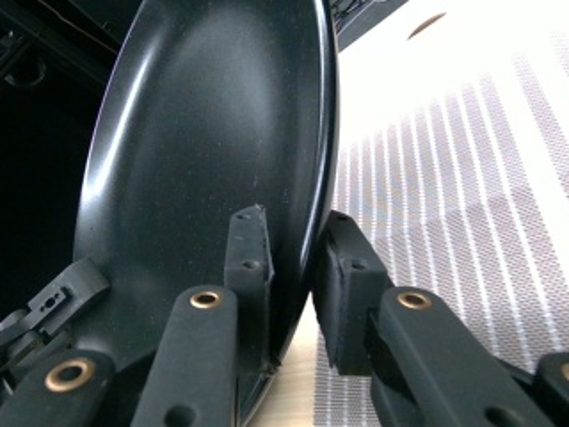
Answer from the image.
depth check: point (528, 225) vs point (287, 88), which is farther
point (528, 225)
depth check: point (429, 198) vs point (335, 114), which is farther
point (429, 198)
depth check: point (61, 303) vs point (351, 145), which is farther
point (351, 145)
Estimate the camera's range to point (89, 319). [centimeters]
21
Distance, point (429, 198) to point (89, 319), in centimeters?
23
